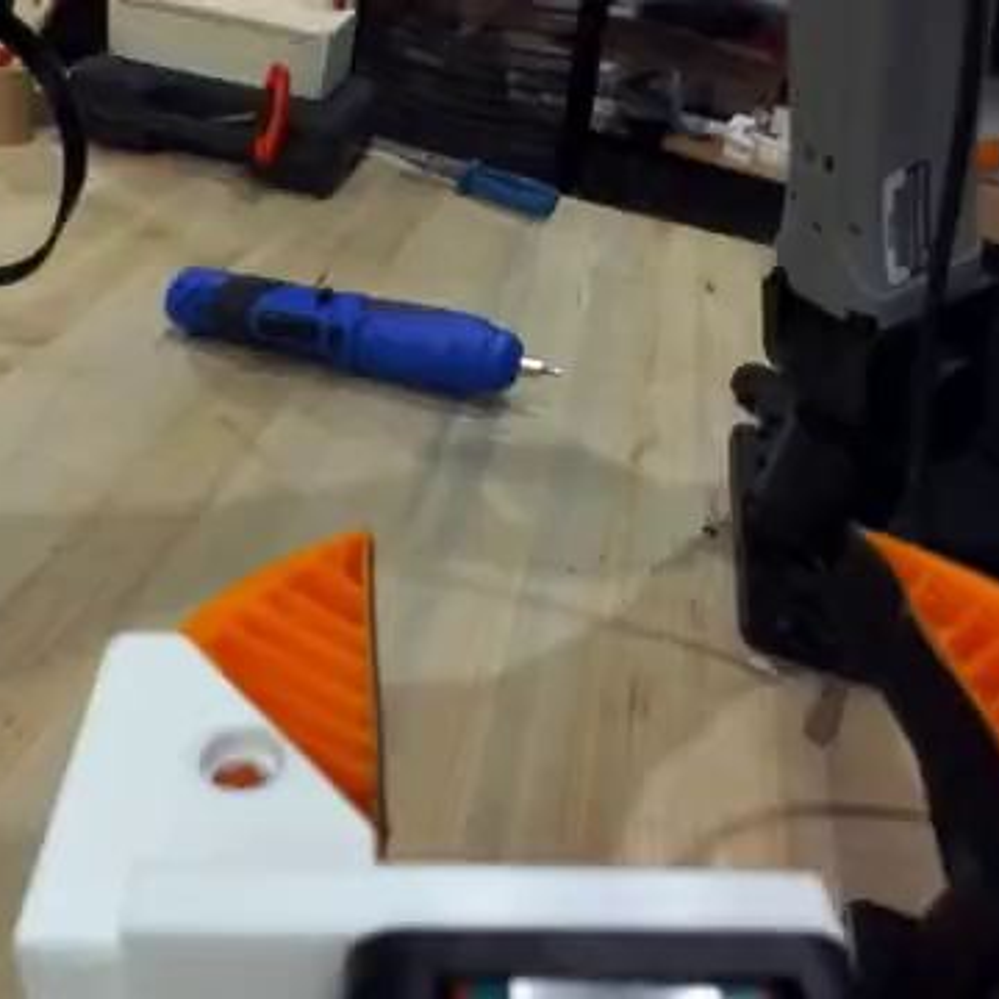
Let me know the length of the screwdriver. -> 0.229 m
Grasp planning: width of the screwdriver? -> 0.046 m
